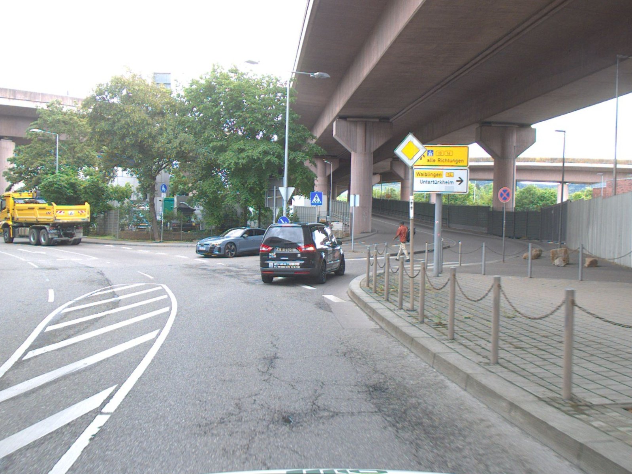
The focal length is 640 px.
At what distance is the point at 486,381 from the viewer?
6.13m

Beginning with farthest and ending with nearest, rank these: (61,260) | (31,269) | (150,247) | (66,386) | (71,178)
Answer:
(71,178) → (150,247) → (61,260) → (31,269) → (66,386)

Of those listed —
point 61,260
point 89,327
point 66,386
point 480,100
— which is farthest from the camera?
point 480,100

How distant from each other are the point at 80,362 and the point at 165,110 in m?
40.2

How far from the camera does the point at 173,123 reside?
147 ft

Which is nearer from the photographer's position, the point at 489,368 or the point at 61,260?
the point at 489,368

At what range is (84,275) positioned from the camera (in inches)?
858

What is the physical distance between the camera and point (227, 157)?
43911 mm

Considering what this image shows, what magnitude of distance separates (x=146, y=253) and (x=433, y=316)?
1053 inches

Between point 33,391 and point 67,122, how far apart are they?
54.5 metres

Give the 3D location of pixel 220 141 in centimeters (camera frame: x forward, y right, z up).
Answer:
(4592, -690, 658)

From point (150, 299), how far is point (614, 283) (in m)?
11.1

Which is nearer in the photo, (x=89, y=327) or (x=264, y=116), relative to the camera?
(x=89, y=327)

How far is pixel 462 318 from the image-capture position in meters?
10.1

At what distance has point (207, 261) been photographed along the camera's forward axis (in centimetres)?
2877

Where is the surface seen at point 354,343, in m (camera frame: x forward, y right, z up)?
(9.13, 0.54, -1.44)

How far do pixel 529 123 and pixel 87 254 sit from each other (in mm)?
42464

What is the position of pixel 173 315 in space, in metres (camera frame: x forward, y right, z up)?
(11.95, -2.67, -1.41)

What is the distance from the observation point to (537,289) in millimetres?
14294

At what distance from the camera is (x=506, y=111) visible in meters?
54.1

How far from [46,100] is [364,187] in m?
32.6

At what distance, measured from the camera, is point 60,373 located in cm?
707

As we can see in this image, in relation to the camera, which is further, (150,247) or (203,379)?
(150,247)
